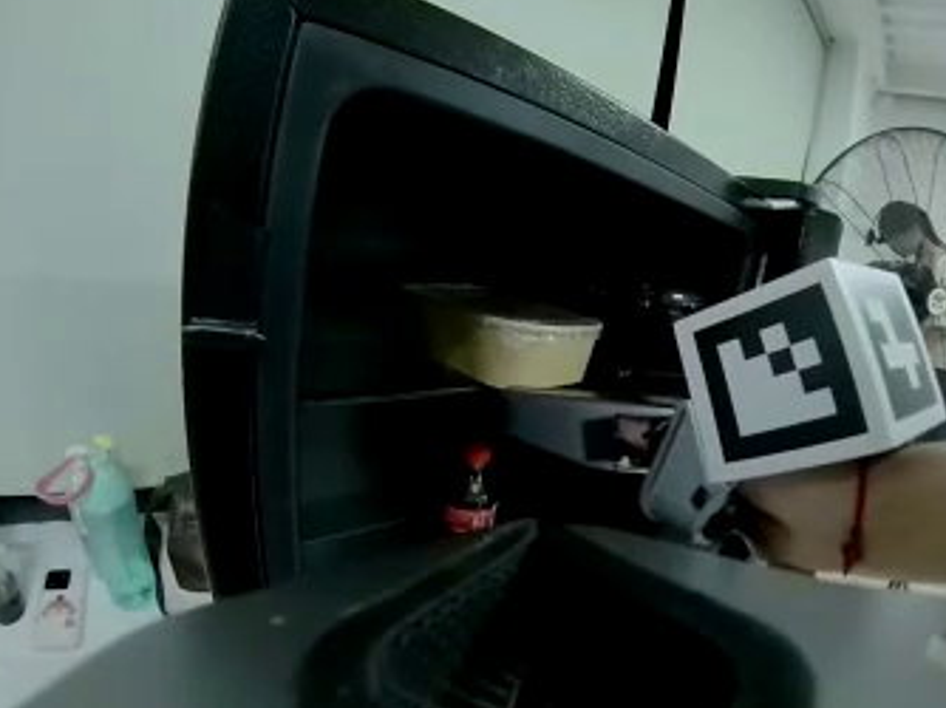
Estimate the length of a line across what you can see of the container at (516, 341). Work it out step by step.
Physical size ≈ 12.6 cm
Edge pixels: (424, 322), (588, 363)
Apparent size = sqrt((588 - 424)^2 + (363 - 322)^2) = 169 px
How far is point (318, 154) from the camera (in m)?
0.113
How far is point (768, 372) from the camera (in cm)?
12.8
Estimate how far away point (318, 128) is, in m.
0.111
